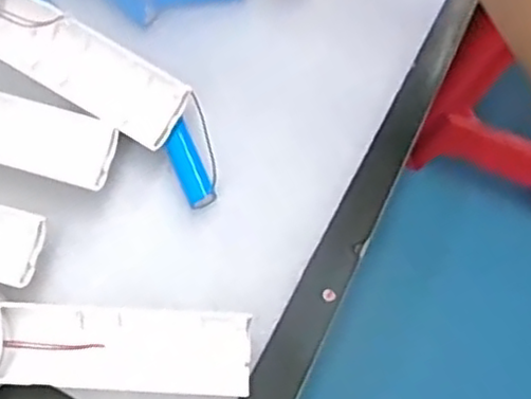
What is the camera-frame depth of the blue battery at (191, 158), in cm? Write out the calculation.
Edge pixels: (171, 130), (208, 205)
Real size parallel to the image plane ≈ 4.1 cm
Size in the image = √((208 - 171)² + (205 - 130)²) = 84 px
Focal length ≈ 710 px
Depth = focal length × real size / size in the image = 710 × 4.1 / 84 = 34.7 cm
